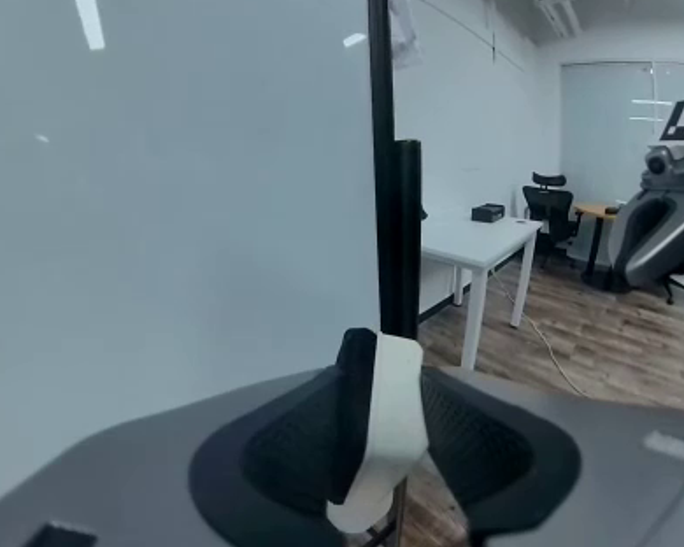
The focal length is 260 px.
The spot at (384, 425): more than 20 centimeters from the lens or not? (yes/no) -> No.
From the camera, how far is the spot at (527, 281) in centimeters? Digits only. -> 153.2
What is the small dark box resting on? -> The small dark box is on the white table.
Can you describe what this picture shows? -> A gripper is in front of a large pale, glossy board in an office-like room with a wood-look floor and some furniture in the background.
Let me check the distance from the spot at (276, 312) to the spot at (558, 156). Use centimeters. Digits only. -> 366.1
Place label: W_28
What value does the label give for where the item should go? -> W_28
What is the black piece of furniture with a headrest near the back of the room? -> An office chair
How much is the distance from the spot at (384, 425) to the spot at (562, 220) in centimeters? Digits only. -> 307.1
